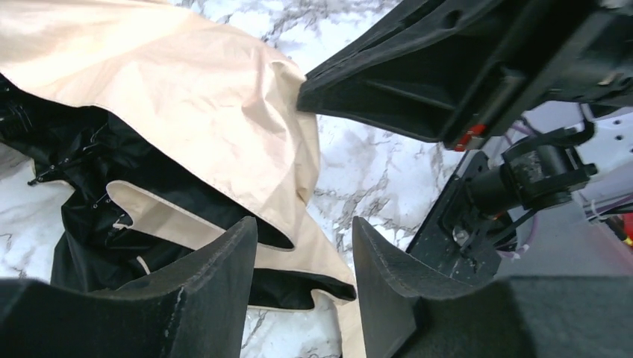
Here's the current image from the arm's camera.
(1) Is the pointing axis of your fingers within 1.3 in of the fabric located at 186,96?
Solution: no
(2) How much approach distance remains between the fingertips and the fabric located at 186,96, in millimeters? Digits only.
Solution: 53
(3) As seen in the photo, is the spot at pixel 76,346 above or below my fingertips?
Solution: below
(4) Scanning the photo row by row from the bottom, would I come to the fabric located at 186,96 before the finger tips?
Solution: no
